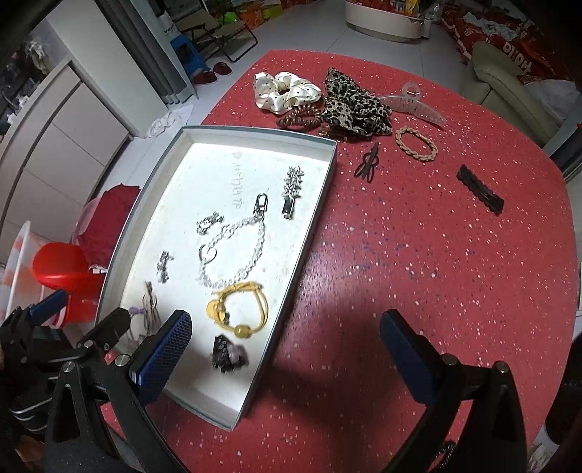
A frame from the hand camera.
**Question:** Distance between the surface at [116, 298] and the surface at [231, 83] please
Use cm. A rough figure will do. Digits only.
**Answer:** 151

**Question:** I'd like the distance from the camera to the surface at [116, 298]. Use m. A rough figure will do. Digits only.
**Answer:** 0.22

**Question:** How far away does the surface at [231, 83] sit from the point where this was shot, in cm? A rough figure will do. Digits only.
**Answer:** 117

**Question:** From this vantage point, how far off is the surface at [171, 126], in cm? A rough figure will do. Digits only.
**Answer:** 113

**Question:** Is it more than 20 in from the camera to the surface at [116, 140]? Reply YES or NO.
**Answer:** YES

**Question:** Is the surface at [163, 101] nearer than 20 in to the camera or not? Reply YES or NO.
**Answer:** NO

